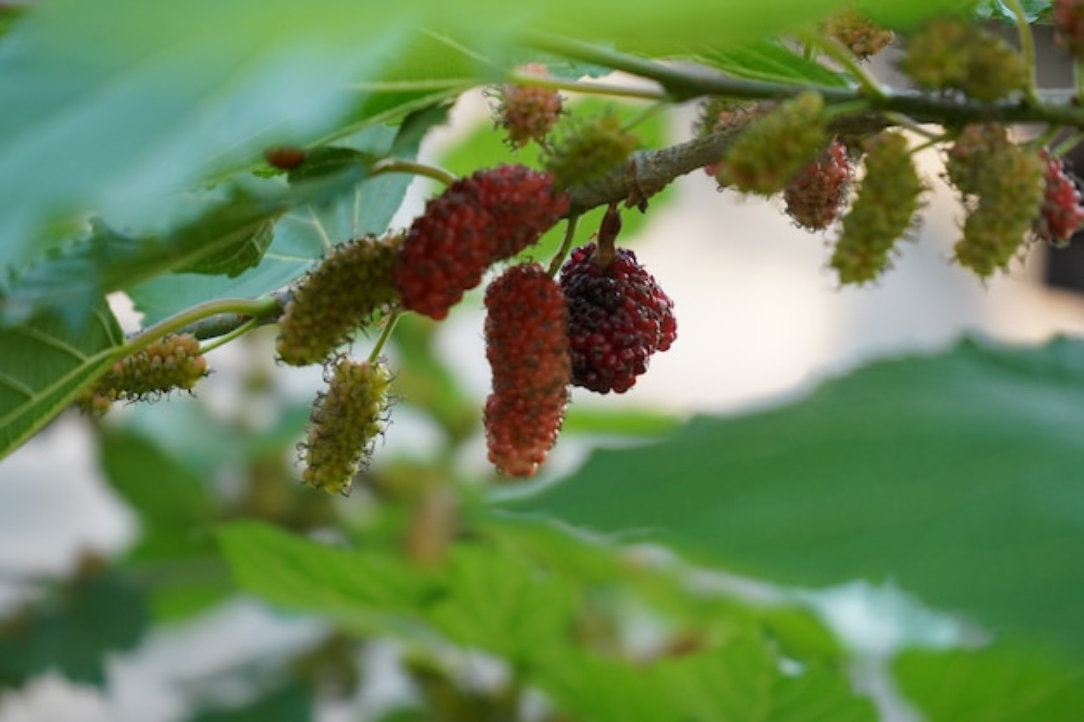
Let me know how far beyond the surface at 64,163 the green unripe mulberry located at 878,210 sits along the viewing direction. Use metres. Just the number.
0.077
Please tell me the depth of the mulberry located at 525,367 as seen from the camera. Use metres. Just the number.
0.311
need distance the green unripe mulberry located at 878,210 to the fruit stem located at 584,87
Use metres. Just the number.
0.045
What's the additional depth of the fruit stem located at 584,87 compared with the surface at 1025,494? Use metres. Just the number.
0.044
How far away from the viewer does the surface at 1071,556 sit? Use metres. Just the number.
0.265
